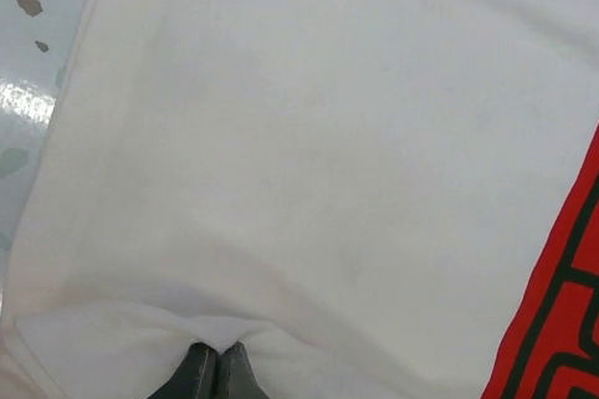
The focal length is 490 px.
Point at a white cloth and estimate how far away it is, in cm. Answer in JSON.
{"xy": [311, 164], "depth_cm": 20.5}
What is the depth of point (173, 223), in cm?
20.1
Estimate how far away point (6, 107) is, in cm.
18.6
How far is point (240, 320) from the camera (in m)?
0.208
